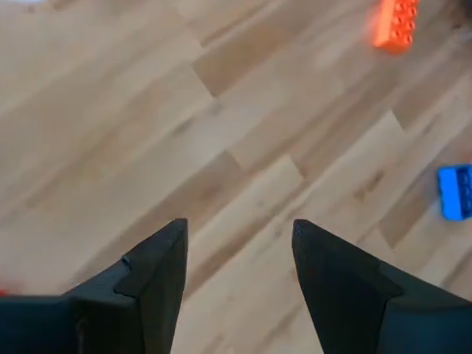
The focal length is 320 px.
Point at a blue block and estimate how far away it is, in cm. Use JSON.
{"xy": [455, 176], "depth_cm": 37.9}
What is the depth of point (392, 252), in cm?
37.7
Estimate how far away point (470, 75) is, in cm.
41.6
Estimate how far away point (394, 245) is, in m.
0.38
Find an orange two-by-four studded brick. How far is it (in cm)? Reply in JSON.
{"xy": [396, 18], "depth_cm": 35.0}
